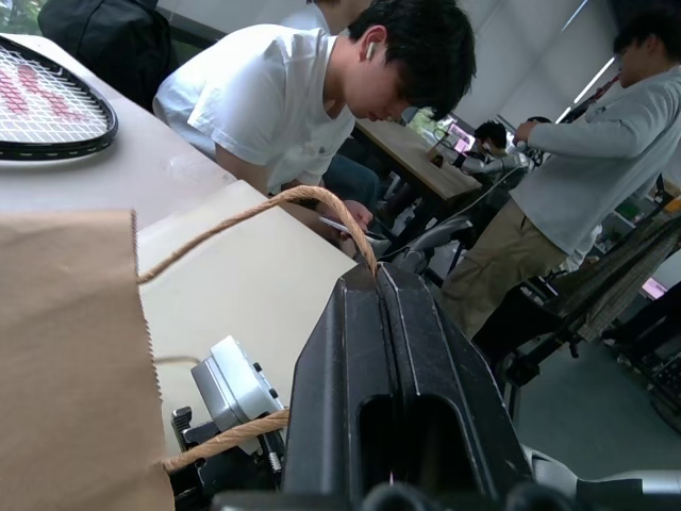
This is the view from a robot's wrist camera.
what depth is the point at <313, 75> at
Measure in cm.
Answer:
The point at <313, 75> sits about 80.3cm away.
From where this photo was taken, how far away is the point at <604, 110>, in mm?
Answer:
Around 1231mm.
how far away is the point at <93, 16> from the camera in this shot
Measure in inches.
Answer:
It's roughly 30.0in from the lens.
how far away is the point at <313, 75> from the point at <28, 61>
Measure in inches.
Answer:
Approximately 17.8in.
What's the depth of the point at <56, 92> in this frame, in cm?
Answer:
53.7cm, roughly.
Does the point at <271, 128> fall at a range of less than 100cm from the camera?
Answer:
yep
